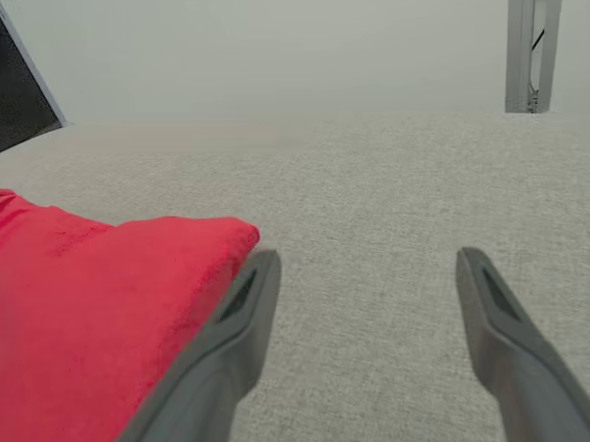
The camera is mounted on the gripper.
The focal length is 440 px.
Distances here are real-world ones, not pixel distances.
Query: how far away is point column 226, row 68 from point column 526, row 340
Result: 80.9 centimetres
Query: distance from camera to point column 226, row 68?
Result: 80.8 centimetres
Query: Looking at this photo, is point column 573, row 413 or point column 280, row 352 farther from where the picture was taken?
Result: Point column 280, row 352
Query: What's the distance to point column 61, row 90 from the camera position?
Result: 103.9 centimetres
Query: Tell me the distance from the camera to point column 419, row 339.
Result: 18.5 centimetres
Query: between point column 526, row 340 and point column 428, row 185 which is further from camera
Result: Point column 428, row 185
